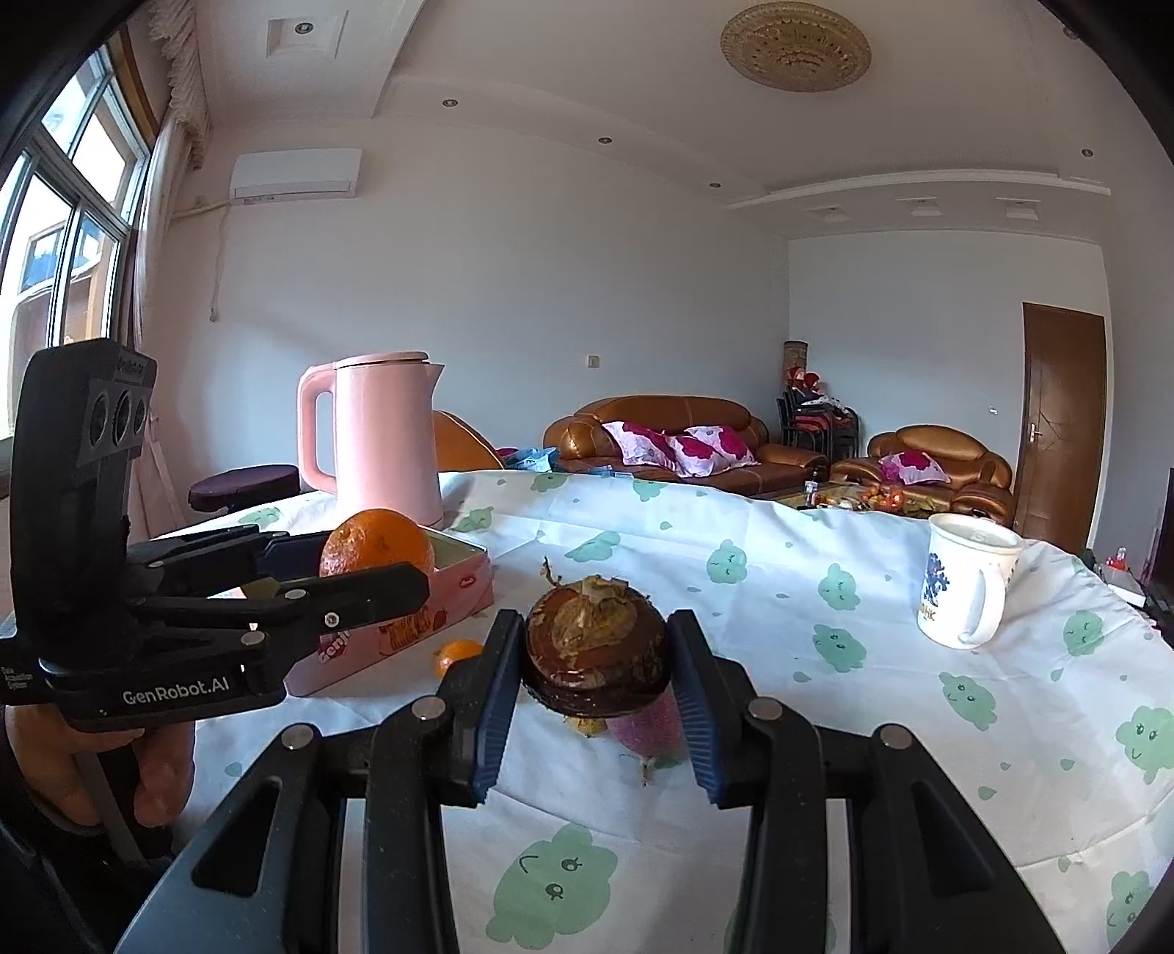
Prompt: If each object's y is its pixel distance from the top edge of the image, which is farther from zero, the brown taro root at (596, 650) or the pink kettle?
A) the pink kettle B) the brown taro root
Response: B)

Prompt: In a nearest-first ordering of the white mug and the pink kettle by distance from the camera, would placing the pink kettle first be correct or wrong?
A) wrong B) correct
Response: A)

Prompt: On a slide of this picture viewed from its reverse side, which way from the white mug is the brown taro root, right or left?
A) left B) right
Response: B)

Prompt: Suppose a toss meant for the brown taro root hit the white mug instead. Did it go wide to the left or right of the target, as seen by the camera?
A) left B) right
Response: B)

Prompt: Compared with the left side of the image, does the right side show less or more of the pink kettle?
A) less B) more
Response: A)

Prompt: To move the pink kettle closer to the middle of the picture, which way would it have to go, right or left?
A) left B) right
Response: B)

